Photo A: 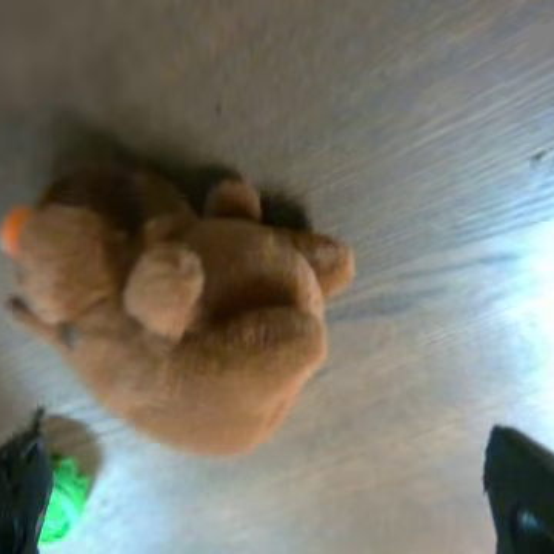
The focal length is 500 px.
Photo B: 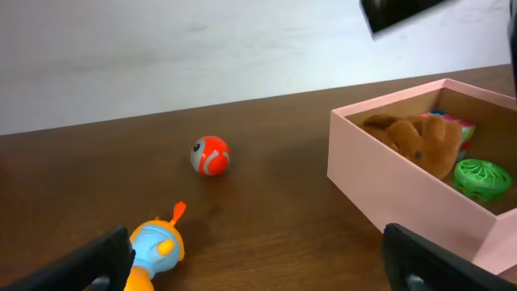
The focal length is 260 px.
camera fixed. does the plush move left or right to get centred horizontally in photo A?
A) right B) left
A)
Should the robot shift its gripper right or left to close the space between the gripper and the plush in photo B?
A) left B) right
B)
